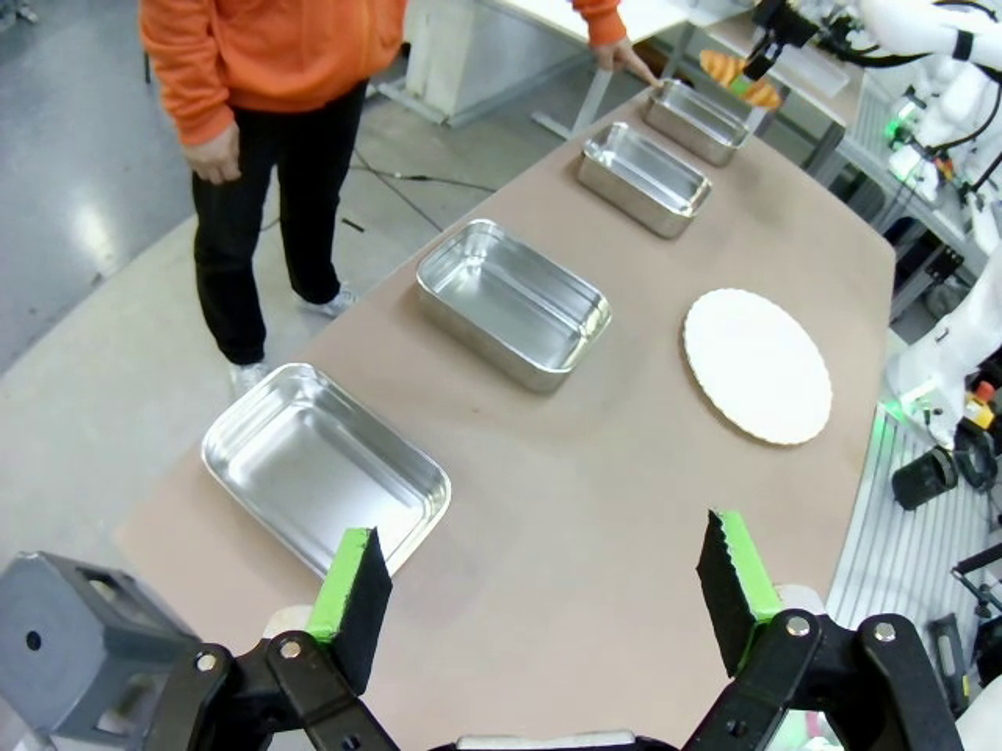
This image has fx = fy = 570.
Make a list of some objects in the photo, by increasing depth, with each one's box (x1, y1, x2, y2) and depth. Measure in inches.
rectangular metal tray: [202, 365, 451, 576]; 18.2 in
rectangular metal tray: [416, 221, 611, 393]; 23.9 in
white round plate: [683, 289, 833, 444]; 26.1 in
black cylindrical cup: [891, 446, 958, 510]; 29.2 in
rectangular metal tray: [578, 122, 711, 238]; 31.6 in
rectangular metal tray: [643, 81, 750, 166]; 37.1 in

